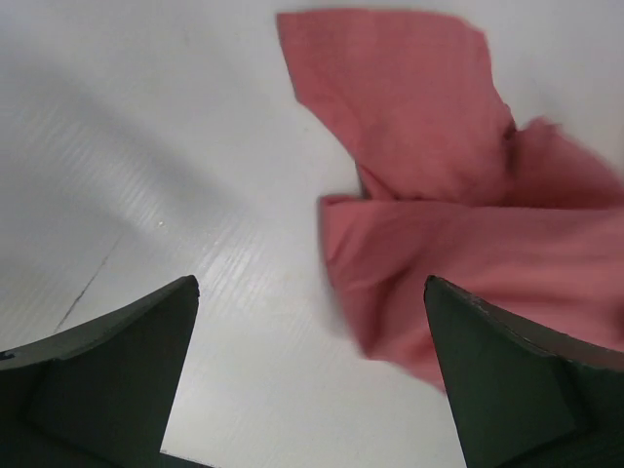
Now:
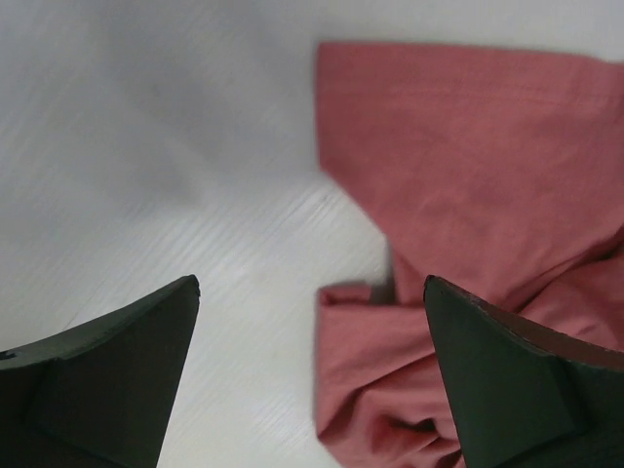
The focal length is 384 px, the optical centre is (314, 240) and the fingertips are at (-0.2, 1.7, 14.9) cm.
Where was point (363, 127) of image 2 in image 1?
[322, 70]
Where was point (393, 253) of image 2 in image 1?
[360, 166]
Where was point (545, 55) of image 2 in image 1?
[435, 15]
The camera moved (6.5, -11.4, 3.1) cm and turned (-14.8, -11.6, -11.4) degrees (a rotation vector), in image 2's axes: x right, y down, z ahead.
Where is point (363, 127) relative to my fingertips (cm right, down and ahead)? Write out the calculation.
In image 1: (322, 70)
Lens distortion: small
Without the rotation = (322, 70) rotated by (14.8, 11.6, 11.4) degrees = (462, -62)
Disparity in y = -62 - 127 = -189 px
Pixels from centre = -62 - 240 = -302 px
Depth = (focal length * move down - pixels from centre * move ahead) / disparity = (384 * (-11.4) - (-302) * 3.1) / (-189) = (-4377.6 - (-936.2)) / (-189) = -3441.4 / (-189) = 18.2 cm
Right of the camera = (x - centre x) * depth / focal length = (363 - 314) * 18.2 / 384 = 2.3 cm
Down from the camera = (y - centre y) * depth / focal length = (127 - 240) * 18.2 / 384 = -5.4 cm
Offset = (right, down, depth) - fingertips = (2.3, -5.4, 18.2) - (-0.2, 1.7, 14.9) = (2.5, -7.1, 3.3) cm
Would the fingertips close on that exact spot? no
